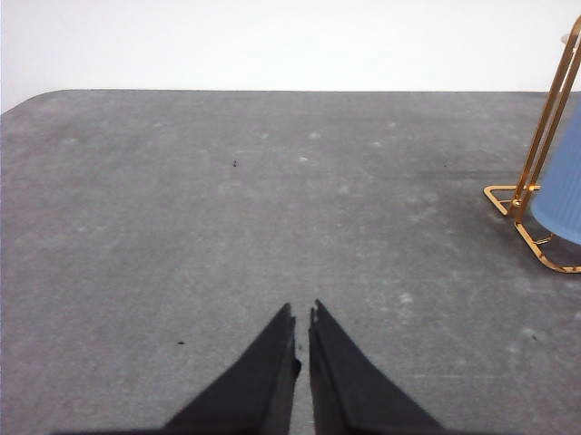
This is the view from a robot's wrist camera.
Measure the straight-line distance from pixel (207, 275) to pixel (246, 112). [mm] Roughly is fine.
367
Given pixel (480, 61) and pixel (282, 320), return the one closer to the camera.
pixel (282, 320)
Please report how much more distance separates the camera from pixel (443, 240) than from pixel (19, 294). [mm] Roughly is fine.
57
quick check: pixel (207, 275) or pixel (246, 112) closer to cam?
pixel (207, 275)
How far into the scene is pixel (107, 95), counting from the camera (mm)? Roughly is fine.
679
How far are pixel (107, 95) and pixel (19, 294) from each other (mm)? Roughly is fine.
478
